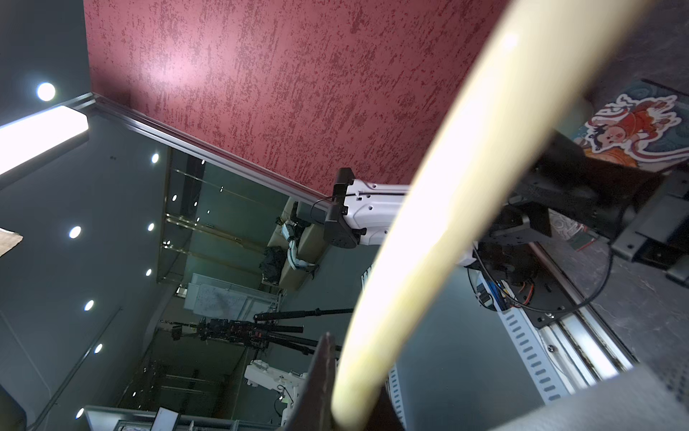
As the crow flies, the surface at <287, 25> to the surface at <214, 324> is 41.3 inches.
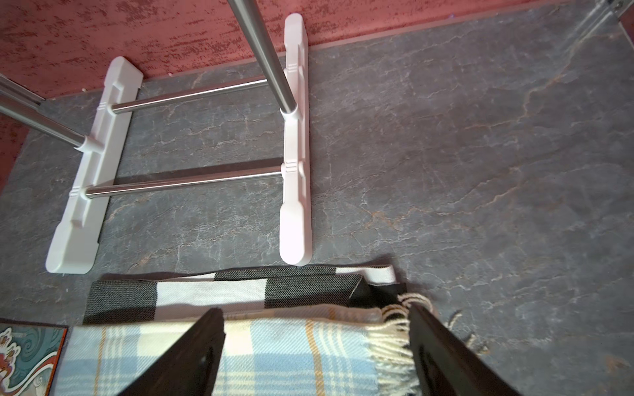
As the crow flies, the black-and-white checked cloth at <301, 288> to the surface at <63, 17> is 23.3 inches.
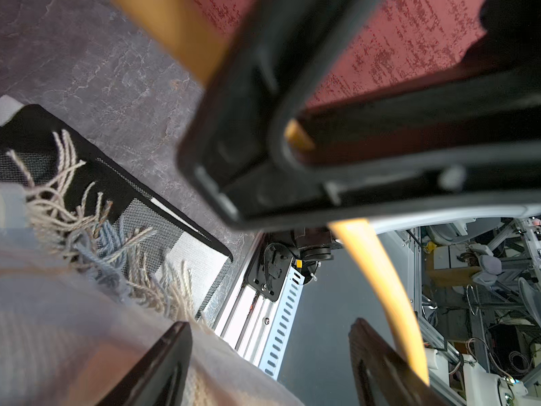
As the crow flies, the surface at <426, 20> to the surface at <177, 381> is 21.3 inches.
